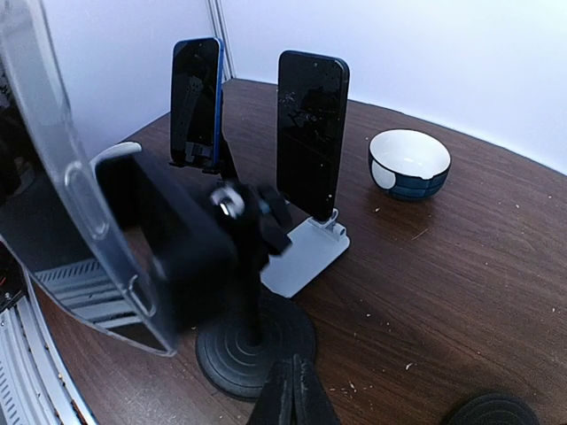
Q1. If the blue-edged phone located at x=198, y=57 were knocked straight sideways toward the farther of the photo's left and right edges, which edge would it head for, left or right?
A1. right

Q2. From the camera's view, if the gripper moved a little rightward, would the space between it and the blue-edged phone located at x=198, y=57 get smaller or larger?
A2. larger

